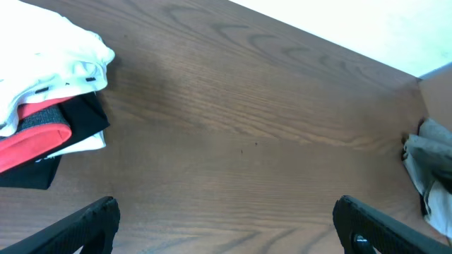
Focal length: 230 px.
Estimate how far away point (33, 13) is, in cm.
24.5
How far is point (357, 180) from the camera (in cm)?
56.6
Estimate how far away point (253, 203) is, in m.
0.419
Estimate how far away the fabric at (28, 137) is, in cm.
23.0
